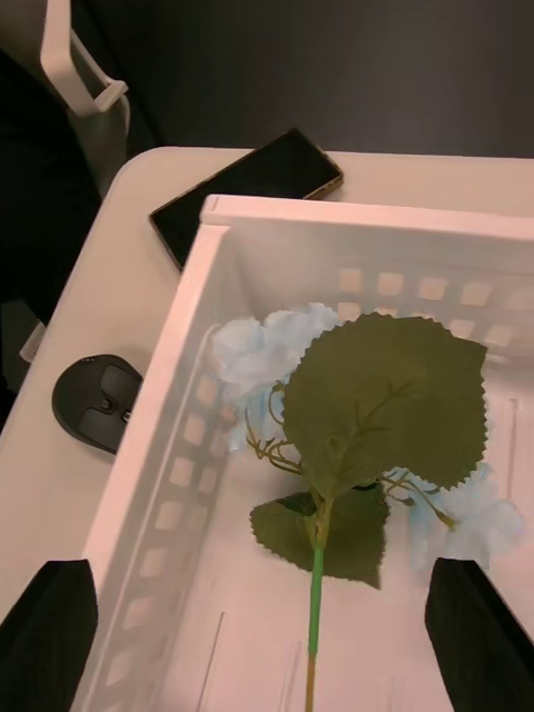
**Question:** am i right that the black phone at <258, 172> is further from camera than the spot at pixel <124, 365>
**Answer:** Yes

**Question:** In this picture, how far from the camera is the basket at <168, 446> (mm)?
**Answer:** 237

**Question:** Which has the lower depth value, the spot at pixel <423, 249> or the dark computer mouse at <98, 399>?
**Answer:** spot at pixel <423, 249>

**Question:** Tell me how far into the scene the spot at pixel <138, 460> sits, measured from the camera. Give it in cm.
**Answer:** 21.6

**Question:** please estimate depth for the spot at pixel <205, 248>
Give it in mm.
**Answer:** 254

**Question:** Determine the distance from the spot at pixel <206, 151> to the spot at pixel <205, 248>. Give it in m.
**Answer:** 0.235

